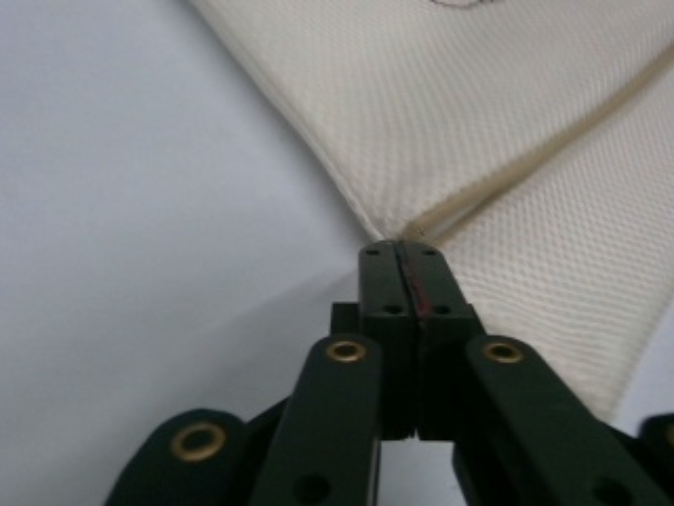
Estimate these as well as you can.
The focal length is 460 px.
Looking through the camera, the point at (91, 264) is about 11.8 centimeters away.
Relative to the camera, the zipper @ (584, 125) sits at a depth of 20.0 centimeters.
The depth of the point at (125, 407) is 10.4 centimeters.
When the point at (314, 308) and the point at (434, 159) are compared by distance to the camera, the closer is the point at (314, 308).
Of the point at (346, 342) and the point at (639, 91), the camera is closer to the point at (346, 342).
